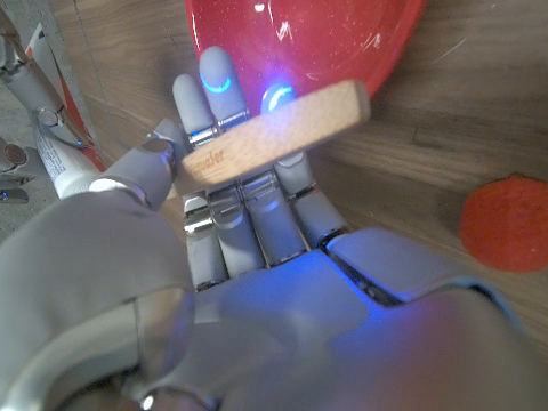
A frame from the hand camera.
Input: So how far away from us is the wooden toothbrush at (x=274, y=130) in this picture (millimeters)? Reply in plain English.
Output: The distance from the camera to the wooden toothbrush at (x=274, y=130) is 100 millimeters.
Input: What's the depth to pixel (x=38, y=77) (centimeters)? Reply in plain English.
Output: The depth of pixel (x=38, y=77) is 15.2 centimeters.
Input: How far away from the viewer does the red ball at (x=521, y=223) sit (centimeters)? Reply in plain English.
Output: The red ball at (x=521, y=223) lies at roughly 12.8 centimeters from the camera.
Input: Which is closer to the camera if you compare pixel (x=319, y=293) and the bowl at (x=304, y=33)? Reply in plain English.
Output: Between pixel (x=319, y=293) and the bowl at (x=304, y=33), the one closer to the camera is pixel (x=319, y=293).
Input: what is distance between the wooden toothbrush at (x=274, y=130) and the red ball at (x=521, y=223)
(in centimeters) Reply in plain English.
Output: A straight line from the wooden toothbrush at (x=274, y=130) to the red ball at (x=521, y=223) would be 11.6 centimeters long.
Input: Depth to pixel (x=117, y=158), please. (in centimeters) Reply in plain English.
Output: The camera sees pixel (x=117, y=158) at a depth of 69.4 centimeters.
